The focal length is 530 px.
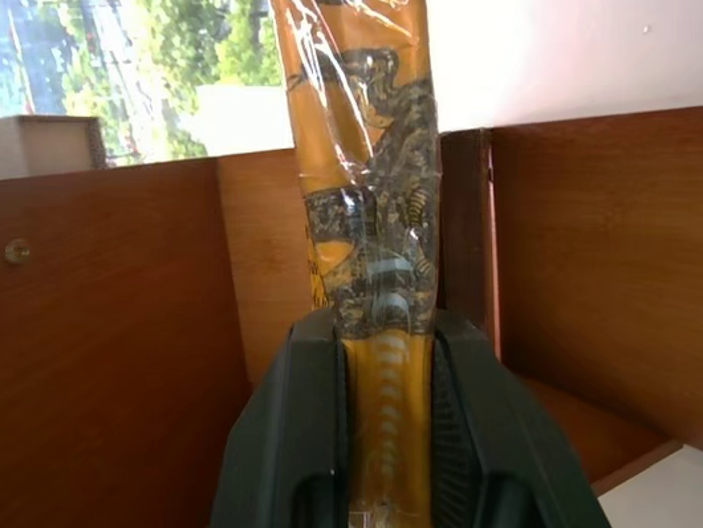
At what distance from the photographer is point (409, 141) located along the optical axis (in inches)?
2.81

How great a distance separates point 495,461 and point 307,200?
0.138 ft

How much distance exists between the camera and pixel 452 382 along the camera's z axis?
0.230 feet

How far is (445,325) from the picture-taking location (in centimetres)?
7.9

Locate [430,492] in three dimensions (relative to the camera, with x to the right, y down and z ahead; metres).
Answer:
(0.012, 0.034, 0.077)

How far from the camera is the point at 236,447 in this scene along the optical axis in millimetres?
63

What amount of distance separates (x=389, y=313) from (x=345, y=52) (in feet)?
0.118

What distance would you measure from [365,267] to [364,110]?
0.83 inches

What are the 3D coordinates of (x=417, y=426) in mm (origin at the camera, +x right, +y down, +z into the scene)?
(9, 23, 75)

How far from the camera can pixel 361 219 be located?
72 mm

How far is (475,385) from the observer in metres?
0.069

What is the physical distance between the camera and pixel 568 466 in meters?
0.061

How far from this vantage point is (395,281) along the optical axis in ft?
0.236

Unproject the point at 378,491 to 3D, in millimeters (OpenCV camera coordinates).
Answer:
(4, 34, 78)

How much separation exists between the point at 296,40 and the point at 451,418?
0.056 meters

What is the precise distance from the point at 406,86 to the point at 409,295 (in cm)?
2.8

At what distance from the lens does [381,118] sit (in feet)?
0.234

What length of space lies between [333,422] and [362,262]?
22 mm
